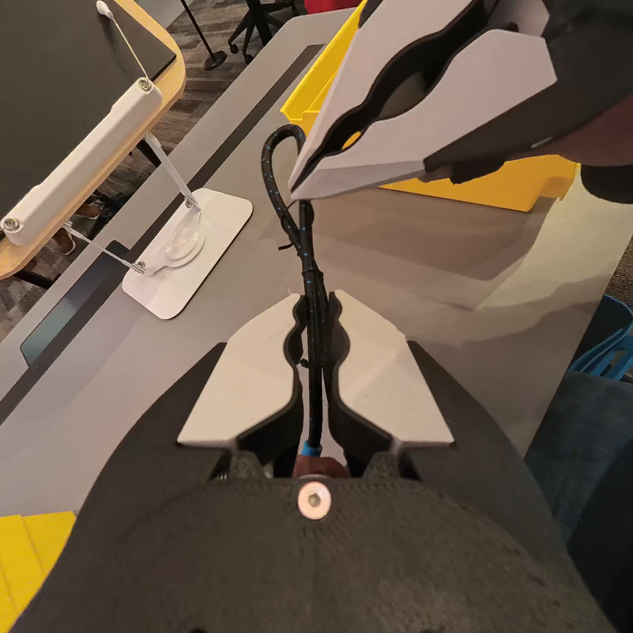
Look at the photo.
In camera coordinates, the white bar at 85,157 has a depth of 25.9cm.
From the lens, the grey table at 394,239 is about 31.3cm away.
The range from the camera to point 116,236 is 52.8cm.
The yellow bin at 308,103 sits 33.2cm from the camera.
